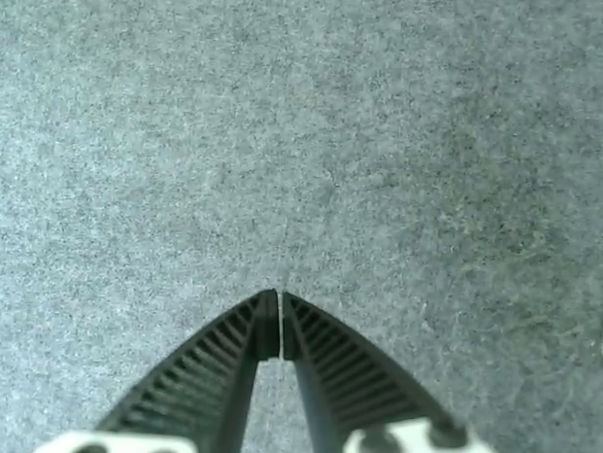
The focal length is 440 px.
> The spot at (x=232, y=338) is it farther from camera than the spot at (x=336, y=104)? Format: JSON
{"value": false}
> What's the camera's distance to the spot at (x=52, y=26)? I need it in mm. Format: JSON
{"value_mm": 234}
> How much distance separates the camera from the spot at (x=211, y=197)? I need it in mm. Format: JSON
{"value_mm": 233}
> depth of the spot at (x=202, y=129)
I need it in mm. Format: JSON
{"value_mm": 233}
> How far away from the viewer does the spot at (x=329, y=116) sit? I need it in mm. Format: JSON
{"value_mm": 228}
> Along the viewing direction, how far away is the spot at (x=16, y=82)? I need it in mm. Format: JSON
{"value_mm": 238}
